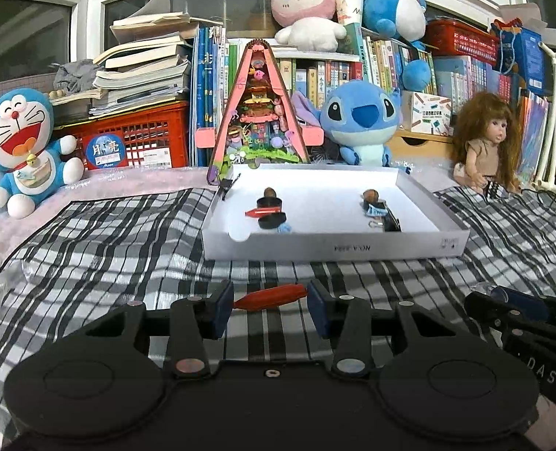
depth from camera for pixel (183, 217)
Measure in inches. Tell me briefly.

Depth: 12.8 in.

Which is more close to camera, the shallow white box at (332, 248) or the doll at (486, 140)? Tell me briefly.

The shallow white box is in front.

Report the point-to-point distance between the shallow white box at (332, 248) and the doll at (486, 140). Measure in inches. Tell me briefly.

Roughly 20.0 in.

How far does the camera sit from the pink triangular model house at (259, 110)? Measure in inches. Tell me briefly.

Looks like 16.9 in.

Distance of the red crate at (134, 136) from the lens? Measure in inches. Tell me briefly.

About 19.4 in.

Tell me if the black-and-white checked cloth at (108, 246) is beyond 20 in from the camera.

no

